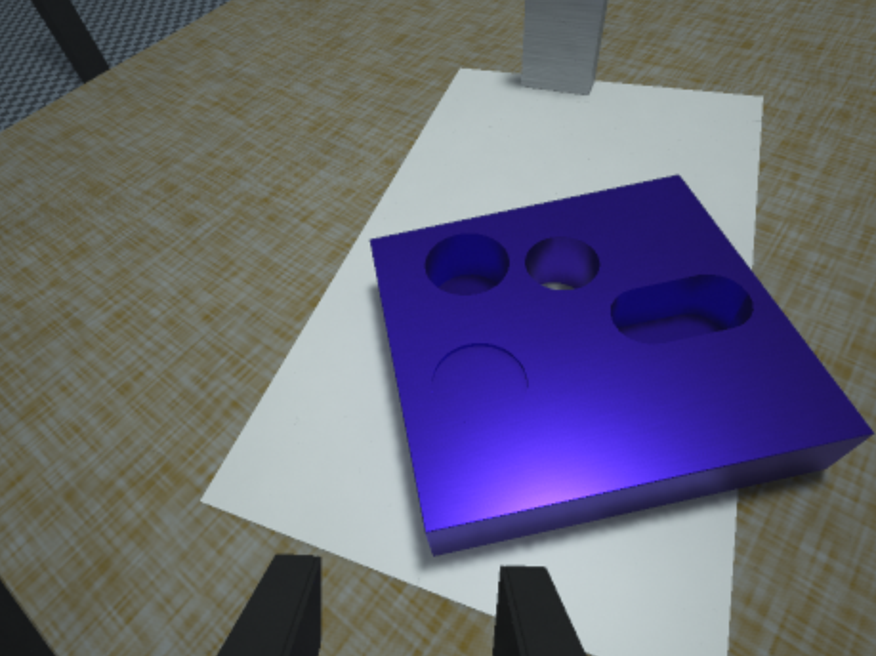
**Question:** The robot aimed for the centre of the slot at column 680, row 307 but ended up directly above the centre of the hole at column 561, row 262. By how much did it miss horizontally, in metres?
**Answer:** 0.073 m

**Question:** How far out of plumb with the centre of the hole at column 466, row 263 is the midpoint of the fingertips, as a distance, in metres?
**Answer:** 0.220 m

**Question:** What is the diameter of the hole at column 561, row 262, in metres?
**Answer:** 0.045 m

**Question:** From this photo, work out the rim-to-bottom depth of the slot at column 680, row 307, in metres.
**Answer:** 0.038 m

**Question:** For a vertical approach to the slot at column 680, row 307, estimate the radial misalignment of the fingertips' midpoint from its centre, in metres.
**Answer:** 0.221 m

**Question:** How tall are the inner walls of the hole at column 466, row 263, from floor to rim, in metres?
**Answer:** 0.041 m

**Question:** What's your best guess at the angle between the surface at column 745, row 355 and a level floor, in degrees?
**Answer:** 0°

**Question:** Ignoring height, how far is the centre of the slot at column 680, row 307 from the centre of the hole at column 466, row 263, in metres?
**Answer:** 0.128 m

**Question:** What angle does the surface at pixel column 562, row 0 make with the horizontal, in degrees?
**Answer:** 90°

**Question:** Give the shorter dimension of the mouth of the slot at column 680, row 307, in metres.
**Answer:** 0.040 m

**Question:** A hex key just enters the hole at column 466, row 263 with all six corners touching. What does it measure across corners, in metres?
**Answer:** 0.054 m

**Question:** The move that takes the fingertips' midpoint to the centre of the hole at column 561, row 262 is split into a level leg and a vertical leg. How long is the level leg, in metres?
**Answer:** 0.228 m

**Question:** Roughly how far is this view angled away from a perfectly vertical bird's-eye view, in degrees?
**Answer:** 37°

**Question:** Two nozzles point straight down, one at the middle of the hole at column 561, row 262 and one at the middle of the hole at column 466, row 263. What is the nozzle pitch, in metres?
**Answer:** 0.059 m

